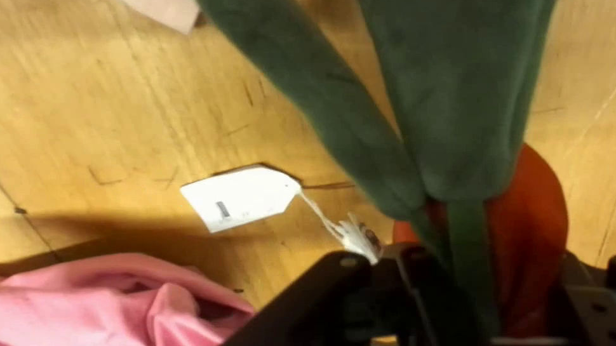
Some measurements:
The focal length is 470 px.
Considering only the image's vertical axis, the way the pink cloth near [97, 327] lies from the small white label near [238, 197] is down.
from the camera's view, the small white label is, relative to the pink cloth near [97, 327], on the right.
